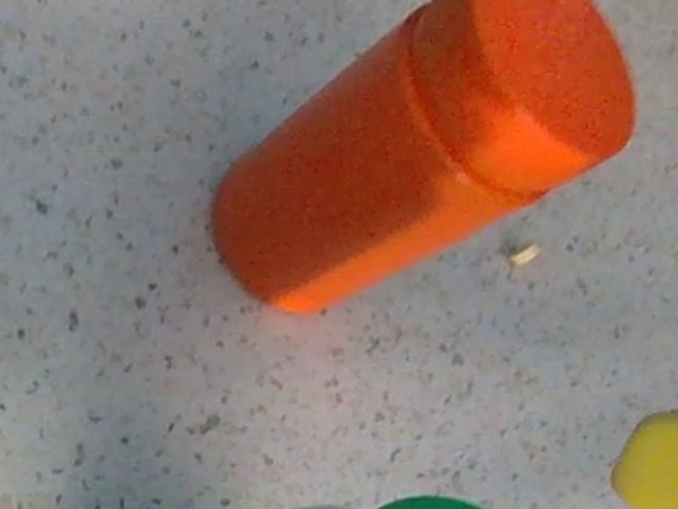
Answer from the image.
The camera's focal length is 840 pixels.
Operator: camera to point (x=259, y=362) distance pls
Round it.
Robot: 24 cm.
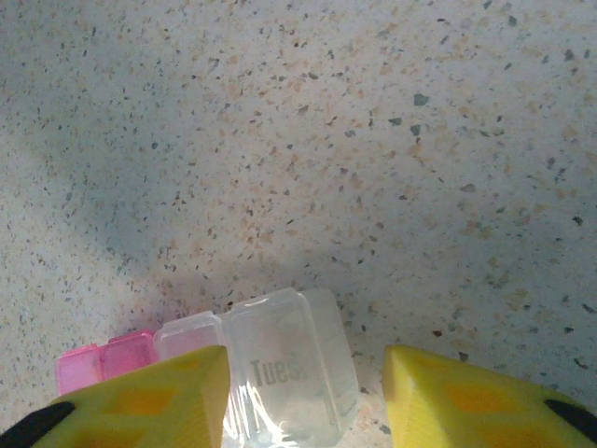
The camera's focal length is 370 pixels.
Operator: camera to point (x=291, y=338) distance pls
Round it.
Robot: 9 cm.
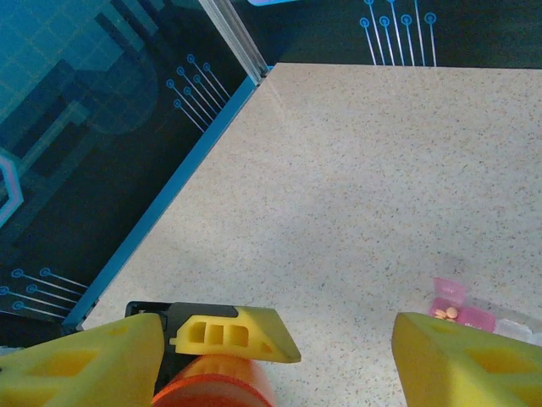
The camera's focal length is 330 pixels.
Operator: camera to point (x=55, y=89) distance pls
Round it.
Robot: 56 cm.
